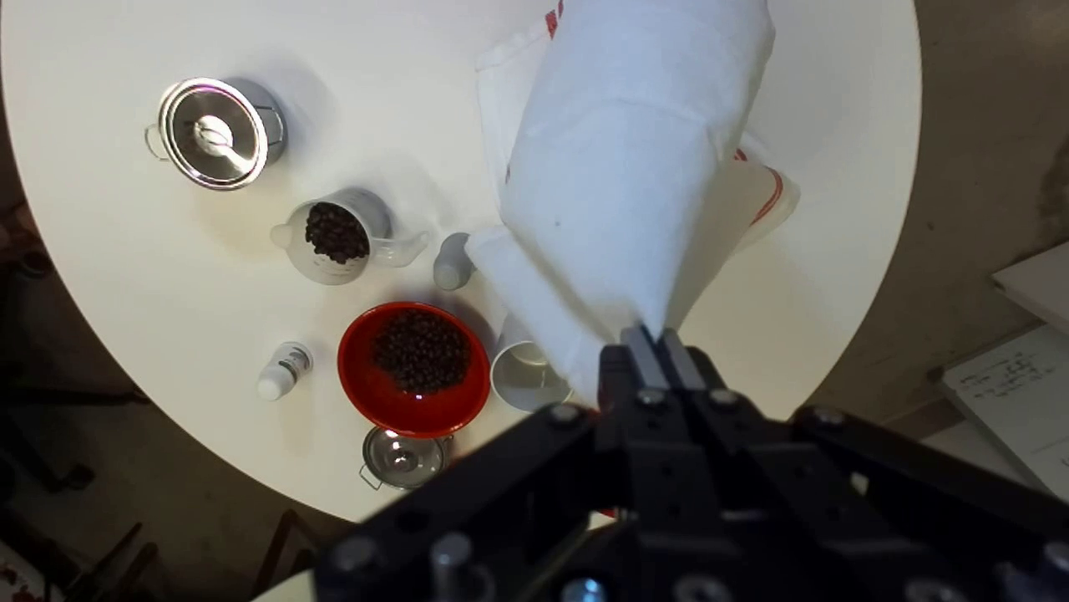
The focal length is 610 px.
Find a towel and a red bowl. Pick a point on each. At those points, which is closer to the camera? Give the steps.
Towel: pixel (632, 203), depth ≈ 16.8 cm
Red bowl: pixel (424, 416), depth ≈ 66.5 cm
Comparison: 16.8 < 66.5
Closer: towel
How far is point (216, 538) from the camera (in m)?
1.738
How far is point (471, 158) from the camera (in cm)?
60.4
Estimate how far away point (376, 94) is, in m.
0.587
